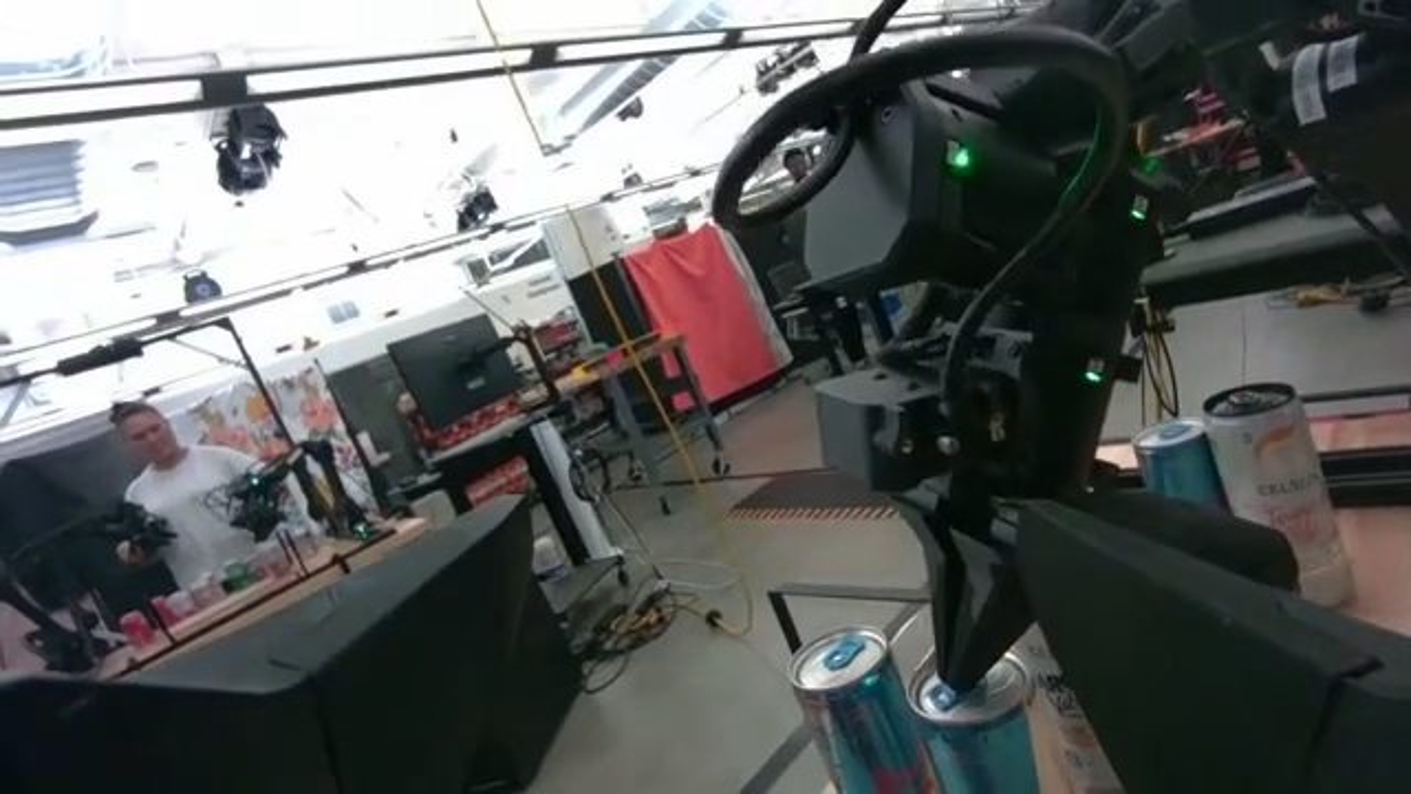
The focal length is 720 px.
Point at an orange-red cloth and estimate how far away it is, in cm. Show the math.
Position in the image: (684, 272)
Endpoints: (669, 238), (737, 392)
Size in the image = √((737 − 669)² + (392 − 238)²) = 168 px
True size ≈ 129.4 cm
Distance from the camera = focal length × true size / size in the image = 720 × 129.4 / 168 = 554.6 cm
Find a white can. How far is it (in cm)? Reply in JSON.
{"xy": [1257, 420], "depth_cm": 47.5}
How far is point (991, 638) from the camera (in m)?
0.281
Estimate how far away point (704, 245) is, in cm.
557.8
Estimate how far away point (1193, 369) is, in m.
3.109
